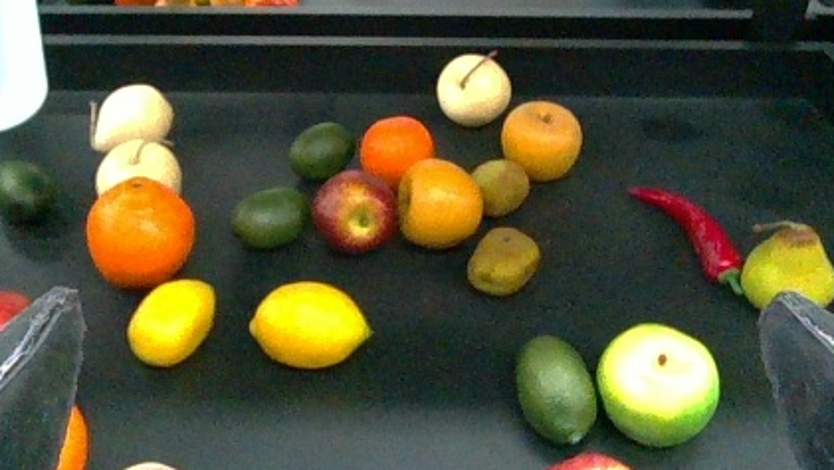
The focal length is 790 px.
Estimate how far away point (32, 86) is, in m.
0.40
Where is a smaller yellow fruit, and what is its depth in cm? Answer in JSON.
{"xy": [173, 324], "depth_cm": 63.1}
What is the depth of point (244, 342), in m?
0.67
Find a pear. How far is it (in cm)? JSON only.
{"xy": [789, 262], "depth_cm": 65.6}
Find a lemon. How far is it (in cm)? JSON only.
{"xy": [310, 328], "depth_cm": 62.1}
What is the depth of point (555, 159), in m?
0.84
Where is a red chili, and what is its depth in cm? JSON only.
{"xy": [710, 236], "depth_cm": 74.2}
